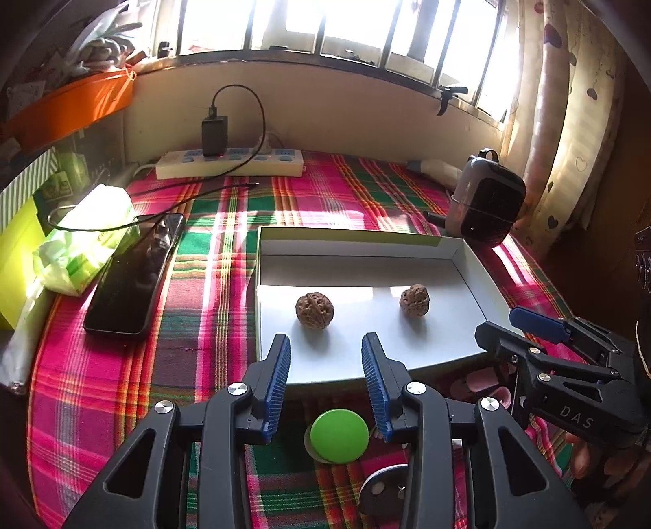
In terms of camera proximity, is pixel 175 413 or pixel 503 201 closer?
pixel 175 413

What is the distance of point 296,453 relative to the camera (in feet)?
0.43

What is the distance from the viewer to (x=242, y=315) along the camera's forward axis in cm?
19.6

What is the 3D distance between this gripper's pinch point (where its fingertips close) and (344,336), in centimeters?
7.0

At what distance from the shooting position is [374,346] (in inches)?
4.18

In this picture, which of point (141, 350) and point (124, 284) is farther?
point (124, 284)

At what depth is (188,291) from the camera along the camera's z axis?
201mm

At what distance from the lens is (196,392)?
0.14m

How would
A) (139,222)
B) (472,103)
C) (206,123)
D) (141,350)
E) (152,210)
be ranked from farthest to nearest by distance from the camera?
(472,103), (206,123), (152,210), (139,222), (141,350)

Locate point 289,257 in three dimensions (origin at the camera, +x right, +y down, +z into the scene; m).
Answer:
(-0.035, -0.019, 0.248)

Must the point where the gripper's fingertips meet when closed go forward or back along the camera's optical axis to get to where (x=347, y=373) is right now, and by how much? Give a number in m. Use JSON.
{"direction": "forward", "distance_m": 0.044}

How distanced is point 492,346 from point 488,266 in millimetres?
233

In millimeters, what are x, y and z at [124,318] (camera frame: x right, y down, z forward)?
(-168, 35, 158)

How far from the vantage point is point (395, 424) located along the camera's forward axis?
0.07m

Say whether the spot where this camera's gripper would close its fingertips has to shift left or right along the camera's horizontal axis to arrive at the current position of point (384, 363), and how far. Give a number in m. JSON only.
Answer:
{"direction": "right", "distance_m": 0.024}

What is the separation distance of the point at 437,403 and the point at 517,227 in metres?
0.56

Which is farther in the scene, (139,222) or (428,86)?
(428,86)

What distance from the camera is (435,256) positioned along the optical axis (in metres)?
0.29

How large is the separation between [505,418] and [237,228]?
0.28 metres

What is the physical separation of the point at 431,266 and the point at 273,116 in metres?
0.41

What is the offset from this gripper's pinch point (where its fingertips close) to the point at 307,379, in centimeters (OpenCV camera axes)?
(-1.2, 3.7, 3.6)

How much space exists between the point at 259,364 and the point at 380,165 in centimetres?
52.6

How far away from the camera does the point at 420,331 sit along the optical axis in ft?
0.70

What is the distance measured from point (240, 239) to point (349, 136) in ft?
1.23

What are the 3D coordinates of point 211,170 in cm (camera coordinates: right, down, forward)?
(-18.3, -17.0, 34.7)

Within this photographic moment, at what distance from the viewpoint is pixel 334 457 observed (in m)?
0.11

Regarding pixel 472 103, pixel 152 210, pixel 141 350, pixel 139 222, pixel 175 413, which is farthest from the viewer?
pixel 472 103
